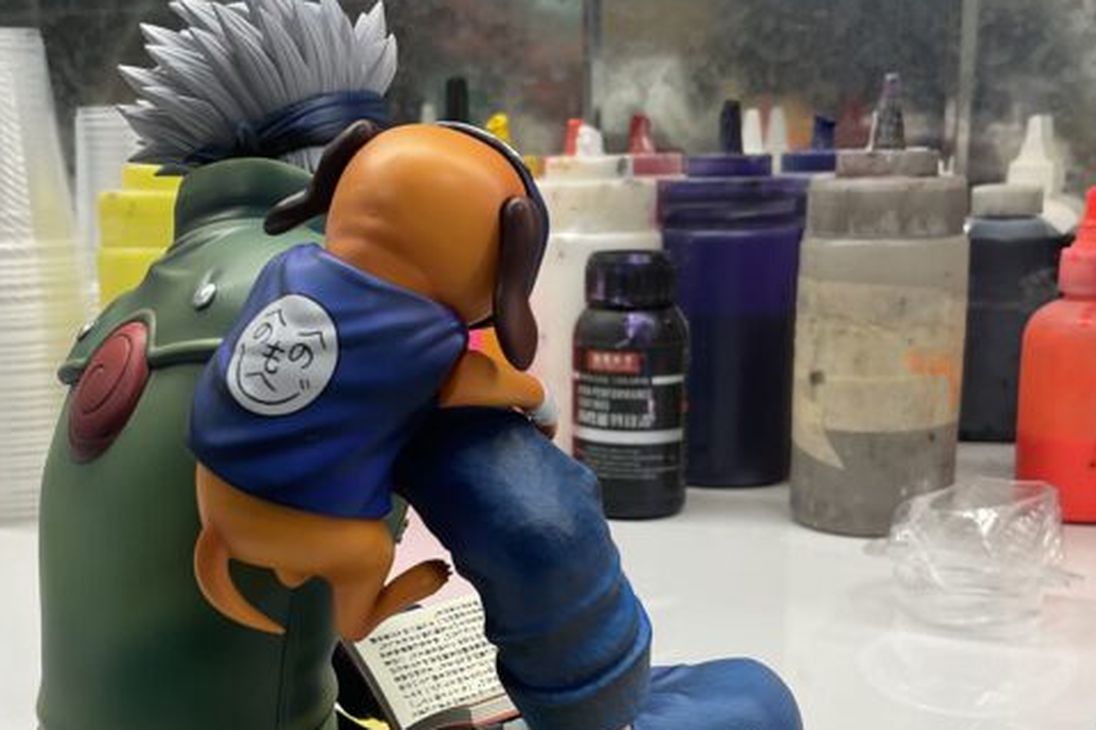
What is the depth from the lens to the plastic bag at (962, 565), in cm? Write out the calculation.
Opposite edges: (882, 555), (1064, 555)
True size across the line of sight: about 6.3 cm
Size in the image = 1064 - 882 = 182 px
Focal length: about 1530 px
Depth = focal length * true size / size in the image = 1530 * 6.3 / 182 = 53.0 cm
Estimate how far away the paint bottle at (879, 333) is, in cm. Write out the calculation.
Opposite edges: (890, 74), (862, 539)
True size across the line of sight: about 19.0 cm
Size in the image = sqrt((890 - 862)^2 + (539 - 74)^2) = 466 px
Depth = focal length * true size / size in the image = 1530 * 19.0 / 466 = 62.4 cm
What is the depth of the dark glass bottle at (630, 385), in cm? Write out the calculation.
Opposite edges: (630, 248), (630, 520)
True size across the line of sight: about 11.7 cm
Size in the image = 520 - 248 = 272 px
Depth = focal length * true size / size in the image = 1530 * 11.7 / 272 = 65.8 cm
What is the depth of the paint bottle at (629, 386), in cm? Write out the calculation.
Opposite edges: (632, 249), (625, 521)
True size across the line of sight: about 11.7 cm
Size in the image = sqrt((632 - 625)^2 + (521 - 249)^2) = 272 px
Depth = focal length * true size / size in the image = 1530 * 11.7 / 272 = 65.8 cm
